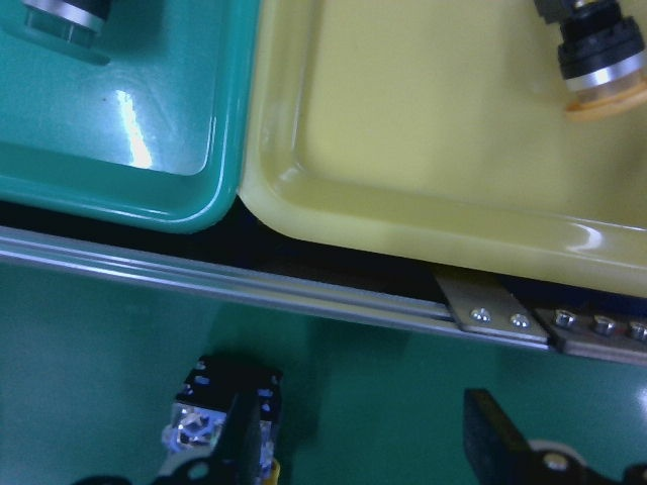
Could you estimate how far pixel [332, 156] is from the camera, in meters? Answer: About 0.217 m from the camera.
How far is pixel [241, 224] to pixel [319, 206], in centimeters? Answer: roughly 4.8 cm
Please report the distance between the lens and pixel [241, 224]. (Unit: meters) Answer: Maybe 0.228 m.
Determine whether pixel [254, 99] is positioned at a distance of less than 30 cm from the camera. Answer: Yes.
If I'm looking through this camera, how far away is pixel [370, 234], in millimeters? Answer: I'd estimate 199 mm.
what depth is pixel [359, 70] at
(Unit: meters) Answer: Estimated at 0.206 m.
